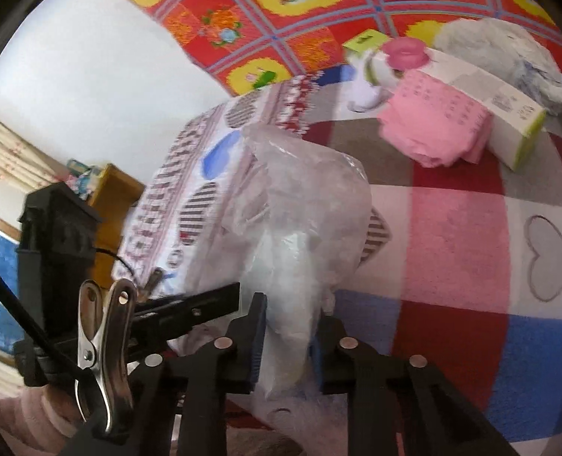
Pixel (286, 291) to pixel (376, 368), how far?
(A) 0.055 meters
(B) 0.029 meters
(A)
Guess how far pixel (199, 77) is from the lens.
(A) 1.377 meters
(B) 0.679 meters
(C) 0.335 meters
(C)
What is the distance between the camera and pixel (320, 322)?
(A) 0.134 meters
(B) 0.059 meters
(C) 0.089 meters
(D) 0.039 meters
(C)
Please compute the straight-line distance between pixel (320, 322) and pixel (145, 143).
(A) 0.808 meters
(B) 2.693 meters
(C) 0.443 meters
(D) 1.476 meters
(A)
